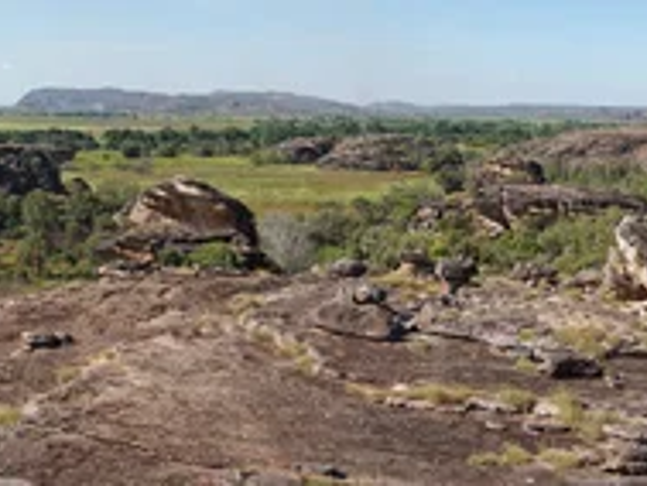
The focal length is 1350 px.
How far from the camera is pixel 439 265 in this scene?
49511 millimetres

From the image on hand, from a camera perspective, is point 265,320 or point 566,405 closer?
point 566,405

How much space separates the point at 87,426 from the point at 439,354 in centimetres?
1169

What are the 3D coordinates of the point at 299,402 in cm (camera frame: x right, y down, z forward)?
(-51, 350, 2981)

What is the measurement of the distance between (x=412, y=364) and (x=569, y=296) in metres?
11.8

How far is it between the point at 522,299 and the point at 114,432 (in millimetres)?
20558

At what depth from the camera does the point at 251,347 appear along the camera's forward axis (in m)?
35.2

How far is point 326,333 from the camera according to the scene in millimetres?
36670

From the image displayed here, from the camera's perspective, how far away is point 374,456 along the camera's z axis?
26.0 meters

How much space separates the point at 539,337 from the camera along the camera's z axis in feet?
123

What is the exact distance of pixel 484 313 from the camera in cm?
4120

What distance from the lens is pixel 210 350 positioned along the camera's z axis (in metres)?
34.1

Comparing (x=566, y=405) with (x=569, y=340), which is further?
(x=569, y=340)

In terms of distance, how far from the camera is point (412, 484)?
23.8 meters

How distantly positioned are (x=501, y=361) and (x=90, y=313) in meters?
13.6

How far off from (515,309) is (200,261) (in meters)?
31.1

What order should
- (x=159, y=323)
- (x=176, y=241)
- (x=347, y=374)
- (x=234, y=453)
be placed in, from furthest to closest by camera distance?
(x=176, y=241) → (x=159, y=323) → (x=347, y=374) → (x=234, y=453)

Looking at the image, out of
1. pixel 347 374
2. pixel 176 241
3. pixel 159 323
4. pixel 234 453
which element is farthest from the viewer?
pixel 176 241

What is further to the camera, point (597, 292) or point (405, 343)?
point (597, 292)

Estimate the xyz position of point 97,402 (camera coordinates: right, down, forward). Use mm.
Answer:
(-4657, 3299, 28379)

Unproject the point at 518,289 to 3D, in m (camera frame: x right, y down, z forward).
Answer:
(6.74, 1.60, 46.31)

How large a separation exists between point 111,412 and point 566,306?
738 inches

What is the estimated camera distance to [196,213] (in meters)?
79.4
